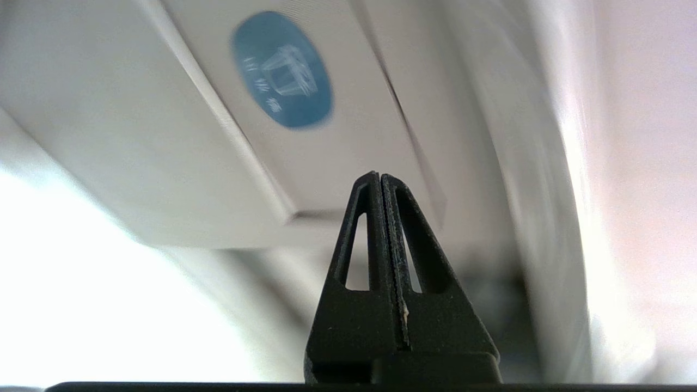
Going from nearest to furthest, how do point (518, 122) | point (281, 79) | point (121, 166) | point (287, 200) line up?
1. point (518, 122)
2. point (281, 79)
3. point (287, 200)
4. point (121, 166)

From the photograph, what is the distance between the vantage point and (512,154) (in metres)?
0.200

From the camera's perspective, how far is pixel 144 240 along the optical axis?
763mm

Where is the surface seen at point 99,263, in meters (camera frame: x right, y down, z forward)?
(-0.521, 0.129, 0.743)

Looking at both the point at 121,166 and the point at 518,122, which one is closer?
the point at 518,122

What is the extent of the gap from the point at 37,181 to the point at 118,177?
0.224 metres

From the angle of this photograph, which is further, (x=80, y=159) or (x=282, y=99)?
(x=80, y=159)

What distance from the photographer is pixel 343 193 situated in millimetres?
350

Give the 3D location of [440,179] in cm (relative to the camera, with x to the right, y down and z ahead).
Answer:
(7.1, -1.8, 27.5)

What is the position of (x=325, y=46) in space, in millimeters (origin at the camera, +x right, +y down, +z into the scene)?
(-16, -110, 251)

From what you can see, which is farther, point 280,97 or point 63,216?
point 63,216

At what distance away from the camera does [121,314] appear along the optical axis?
771 millimetres

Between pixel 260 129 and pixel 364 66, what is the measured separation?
14.6cm

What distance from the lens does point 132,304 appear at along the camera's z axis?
78.9 cm

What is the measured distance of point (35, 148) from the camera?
66.9 centimetres

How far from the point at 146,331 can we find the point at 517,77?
905 mm

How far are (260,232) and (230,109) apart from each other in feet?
0.609

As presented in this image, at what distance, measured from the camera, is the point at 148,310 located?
815mm

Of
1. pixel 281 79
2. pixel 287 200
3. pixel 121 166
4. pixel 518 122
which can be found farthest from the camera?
pixel 121 166

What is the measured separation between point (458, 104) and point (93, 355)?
863 millimetres

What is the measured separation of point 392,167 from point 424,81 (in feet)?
0.278

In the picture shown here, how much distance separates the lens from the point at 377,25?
218mm

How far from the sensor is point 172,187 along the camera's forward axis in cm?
51.4
